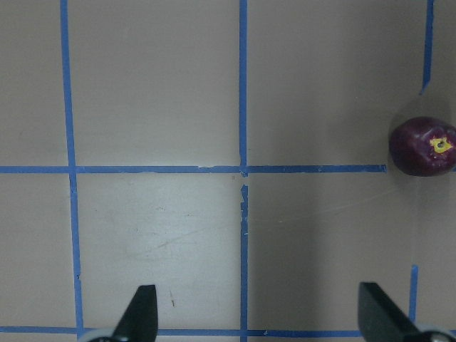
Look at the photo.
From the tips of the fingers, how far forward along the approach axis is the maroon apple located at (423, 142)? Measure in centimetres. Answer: 22.6 centimetres
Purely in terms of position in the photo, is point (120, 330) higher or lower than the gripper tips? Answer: Lower
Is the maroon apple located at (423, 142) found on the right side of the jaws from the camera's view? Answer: Yes
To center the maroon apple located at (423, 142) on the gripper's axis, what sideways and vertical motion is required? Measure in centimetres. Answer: Right 20.6 centimetres; up 6.7 centimetres
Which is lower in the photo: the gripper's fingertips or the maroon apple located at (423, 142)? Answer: The gripper's fingertips
